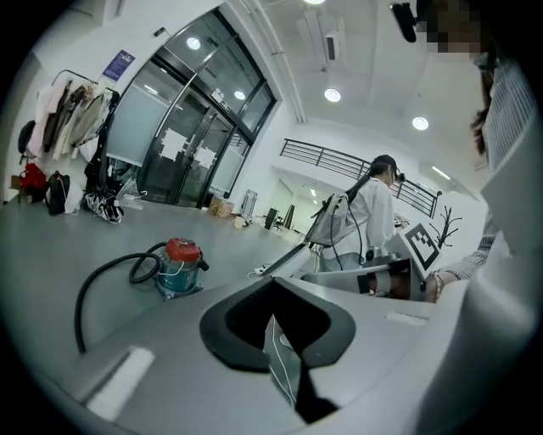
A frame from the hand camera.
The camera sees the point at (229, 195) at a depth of 4.13 meters.
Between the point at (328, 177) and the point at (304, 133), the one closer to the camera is the point at (328, 177).
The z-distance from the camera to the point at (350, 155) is 3.89 meters.
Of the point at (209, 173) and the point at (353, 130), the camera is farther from the point at (353, 130).
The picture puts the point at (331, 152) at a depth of 4.17 meters.
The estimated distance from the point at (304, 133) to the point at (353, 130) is 1.98 meters.
